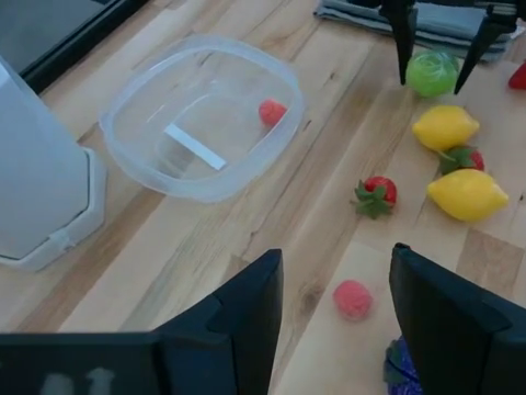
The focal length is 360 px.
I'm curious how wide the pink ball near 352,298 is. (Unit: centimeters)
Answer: 3.1cm
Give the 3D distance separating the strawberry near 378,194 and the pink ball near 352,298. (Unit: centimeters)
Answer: 8.8cm
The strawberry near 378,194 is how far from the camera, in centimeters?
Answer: 29.5cm
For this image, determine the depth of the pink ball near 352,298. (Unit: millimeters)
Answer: 265mm
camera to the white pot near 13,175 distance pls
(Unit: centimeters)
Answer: 24.1cm
